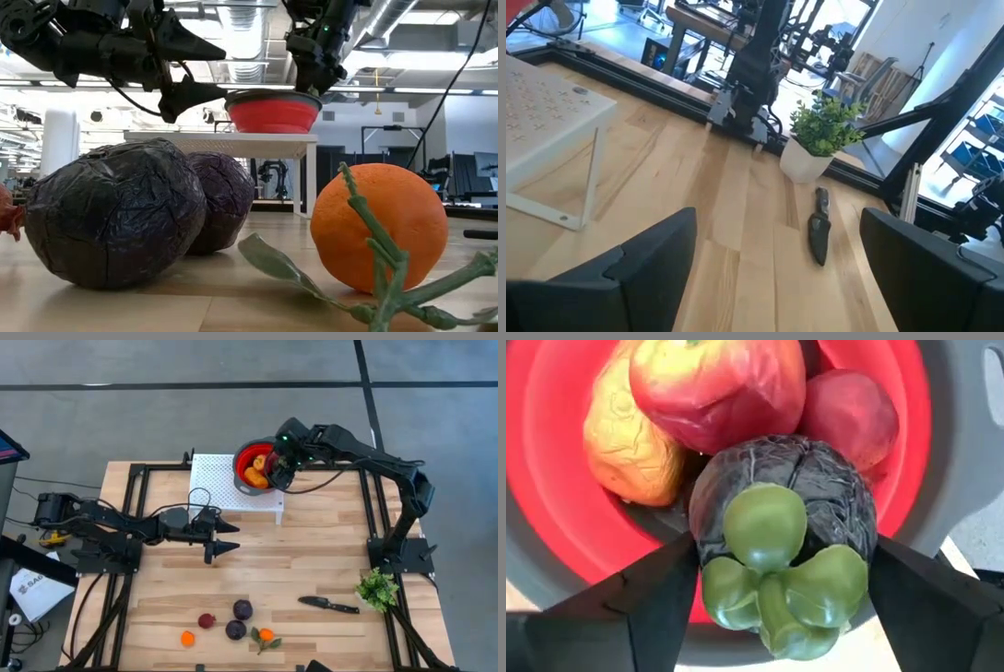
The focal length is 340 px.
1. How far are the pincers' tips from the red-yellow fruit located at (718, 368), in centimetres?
approximately 5.8 cm
